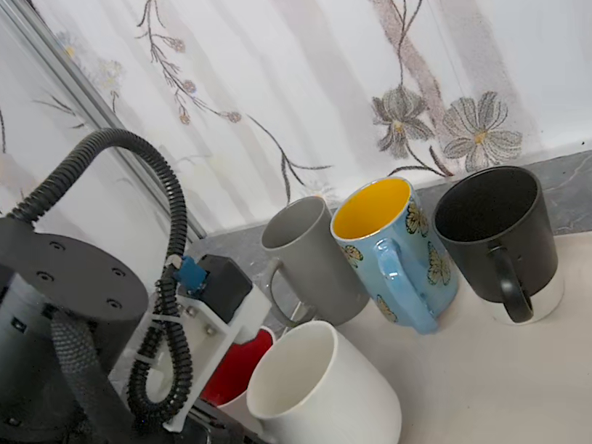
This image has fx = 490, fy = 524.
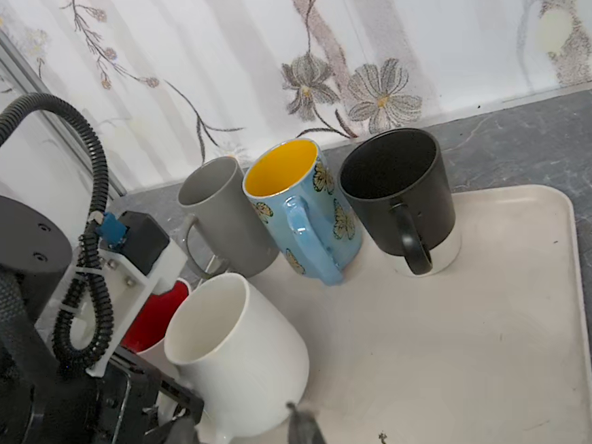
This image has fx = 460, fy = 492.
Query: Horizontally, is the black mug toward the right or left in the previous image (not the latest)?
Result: right
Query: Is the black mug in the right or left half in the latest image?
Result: right
